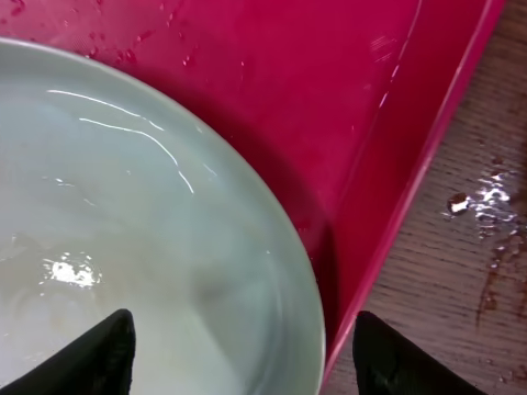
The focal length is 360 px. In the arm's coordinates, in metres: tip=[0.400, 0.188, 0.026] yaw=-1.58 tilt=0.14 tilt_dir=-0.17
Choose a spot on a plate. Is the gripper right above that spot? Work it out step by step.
Plate: pixel (121, 215)
Where the gripper would land: (242, 280)
Gap right in the image ≈ -0.038 m
Gap up in the image ≈ 0.022 m
Image right, in the arm's axes = (cos(yaw), sin(yaw)) = (cos(-1.58), sin(-1.58)) = (-0.009, -1.000)
Image up, in the arm's axes = (-sin(yaw), cos(yaw)) = (1.000, -0.009)
Move = gap right × image right + gap up × image up = -0.038 × (-0.009, -1.000) + 0.022 × (1.000, -0.009) = (0.022, 0.038) m
Goal = tip + move = (0.400, 0.188) + (0.022, 0.038) = (0.422, 0.226) m
Distance to move = √(0.022² + 0.038²) = 0.044 m
Lined up (within 0.02 m)? 0.044 ≥ 0.02, so no
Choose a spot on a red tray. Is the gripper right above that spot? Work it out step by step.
Red tray: pixel (324, 80)
Where the gripper would land: (242, 280)
Gap right in the image ≈ 0.024 m
Gap up in the image ≈ 0.063 m
Image right, in the arm's axes = (cos(yaw), sin(yaw)) = (cos(-1.58), sin(-1.58)) = (-0.009, -1.000)
Image up, in the arm's axes = (-sin(yaw), cos(yaw)) = (1.000, -0.009)
Move = gap right × image right + gap up × image up = 0.024 × (-0.009, -1.000) + 0.063 × (1.000, -0.009) = (0.063, -0.025) m
Goal = tip + move = (0.400, 0.188) + (0.063, -0.025) = (0.463, 0.163) m
Distance to move = √(0.063² + (-0.025)²) = 0.068 m
Lined up (within 0.02 m)? 0.068 ≥ 0.02, so no
